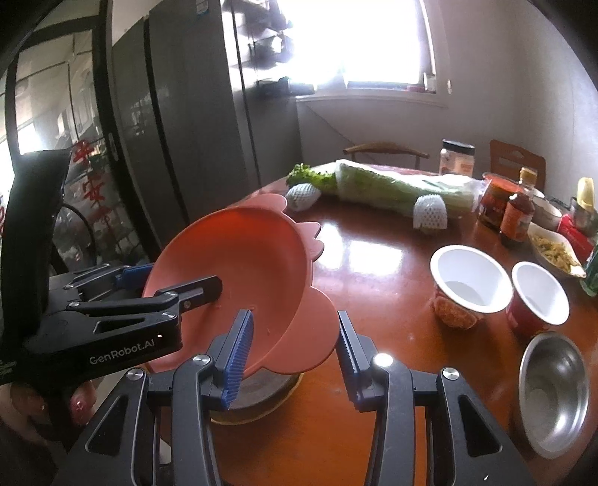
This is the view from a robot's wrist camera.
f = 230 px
- ok so the spot at pixel x=225, y=141 and the spot at pixel x=376, y=135, which one is further away from the camera in this shot
- the spot at pixel x=376, y=135
- Next: depth of the tabletop at x=374, y=261 minus depth of the spot at pixel x=438, y=319. Report lengths in cm. Roughly is fine.
- 9 centimetres
- Between the tabletop at x=374, y=261 and the spot at pixel x=376, y=135, what's the distance, in cm? Roughly is fine.
- 119 centimetres
- If you stretched a string from the spot at pixel x=225, y=141 straight to the spot at pixel x=485, y=236, how long would it be, in cm? Roughly is fine.
- 92 centimetres
- Estimate depth: the spot at pixel x=485, y=236. Report lengths in cm. Roughly is fine.
- 33 centimetres
- i need the depth for the spot at pixel x=219, y=69
Report lengths in cm. Roughly is fine.
- 63 centimetres
- Depth reading at the spot at pixel x=469, y=212, in cm? Roughly is fine.
- 34 centimetres
- What's the spatial distance between the spot at pixel x=198, y=211 and the spot at pixel x=469, y=212, in cm? Roughly is fine.
- 117 centimetres
